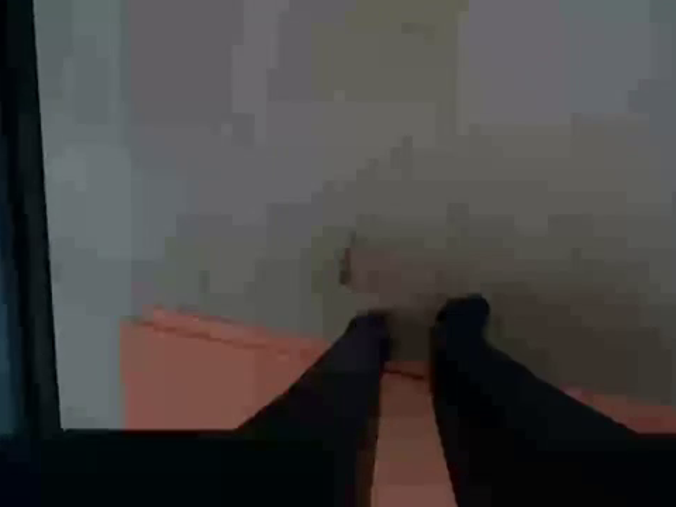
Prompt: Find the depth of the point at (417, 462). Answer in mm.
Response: 110 mm

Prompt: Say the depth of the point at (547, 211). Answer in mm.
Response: 90 mm

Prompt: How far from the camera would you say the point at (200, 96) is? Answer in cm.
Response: 11.1 cm

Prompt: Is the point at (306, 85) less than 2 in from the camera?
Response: no

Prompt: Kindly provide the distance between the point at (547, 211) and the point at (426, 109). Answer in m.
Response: 0.033 m

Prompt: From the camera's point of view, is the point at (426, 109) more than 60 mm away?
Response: yes

